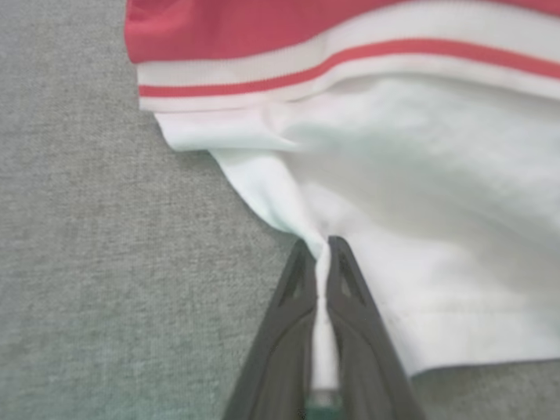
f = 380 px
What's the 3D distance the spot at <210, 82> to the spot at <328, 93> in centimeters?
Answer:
3.7 cm.
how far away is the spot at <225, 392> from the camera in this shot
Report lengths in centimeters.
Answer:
8.5 cm.
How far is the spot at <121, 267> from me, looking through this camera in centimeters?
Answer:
10.2 cm.
